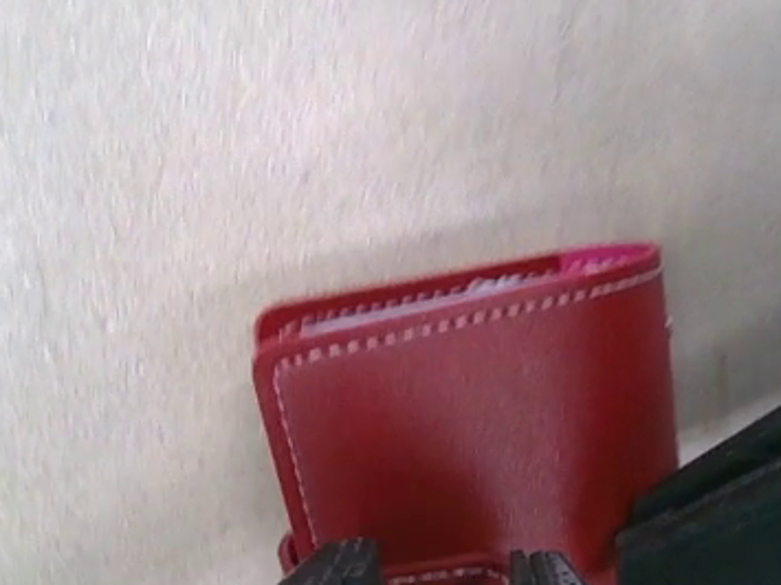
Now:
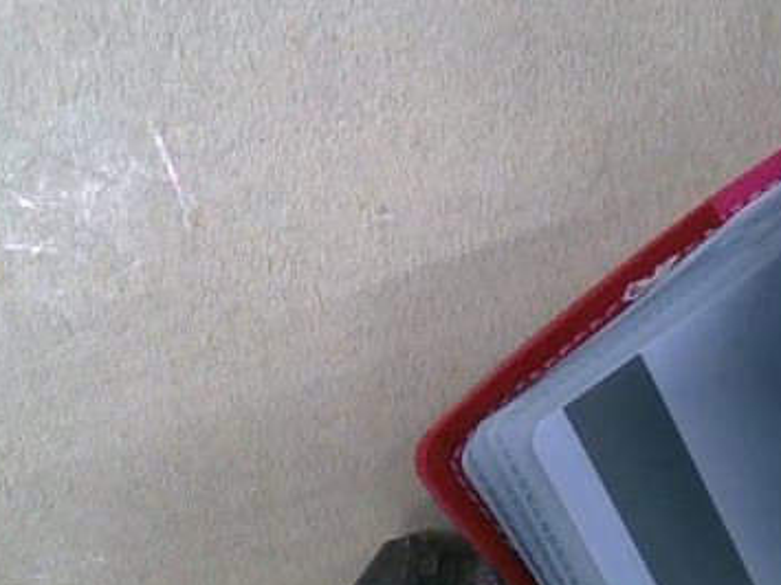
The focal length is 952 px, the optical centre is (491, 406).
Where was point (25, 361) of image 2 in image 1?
out of view
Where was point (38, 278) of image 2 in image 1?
out of view
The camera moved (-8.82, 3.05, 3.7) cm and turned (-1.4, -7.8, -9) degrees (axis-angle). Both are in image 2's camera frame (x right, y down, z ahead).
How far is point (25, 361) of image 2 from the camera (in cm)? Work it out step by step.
In image 1: out of view, so can't triangulate
Estimated depth ≈ 13.6 cm
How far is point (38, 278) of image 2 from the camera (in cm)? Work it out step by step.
In image 1: out of view, so can't triangulate
Estimated depth ≈ 13.3 cm
